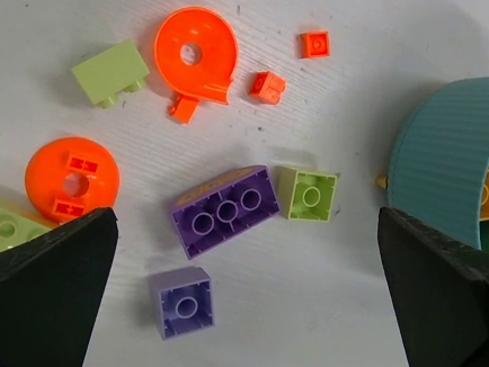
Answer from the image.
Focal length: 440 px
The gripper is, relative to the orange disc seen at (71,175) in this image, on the right.
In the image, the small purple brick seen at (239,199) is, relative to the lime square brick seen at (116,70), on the right.
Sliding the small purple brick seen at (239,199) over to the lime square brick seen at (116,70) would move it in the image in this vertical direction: up.
